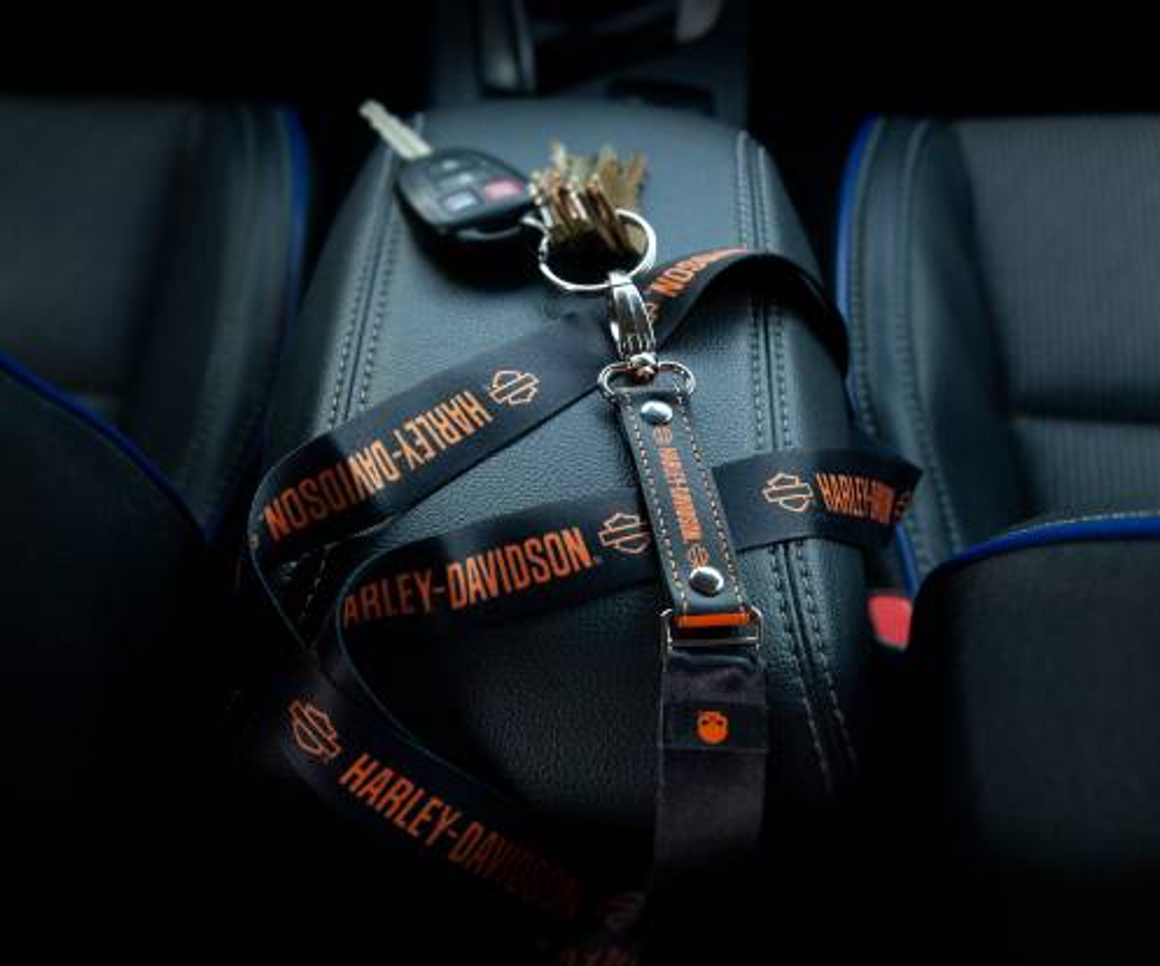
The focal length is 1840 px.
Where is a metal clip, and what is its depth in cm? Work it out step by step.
Location: (631, 325)
Opposite edges: (617, 271), (645, 376)
Apparent size = sqrt((645 - 617)^2 + (376 - 271)^2) = 109 px
Physical size ≈ 3.4 cm
Depth = focal length * physical size / apparent size = 1840 * 3.4 / 109 = 57.4 cm
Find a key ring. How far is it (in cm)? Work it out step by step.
Location: (608, 283)
Opposite edges: (540, 267), (654, 246)
Apparent size = sqrt((654 - 540)^2 + (267 - 246)^2) = 116 px
Physical size ≈ 3.8 cm
Depth = focal length * physical size / apparent size = 1840 * 3.8 / 116 = 60.3 cm
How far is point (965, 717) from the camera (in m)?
0.508
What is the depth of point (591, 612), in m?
0.541
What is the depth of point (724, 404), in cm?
58.2
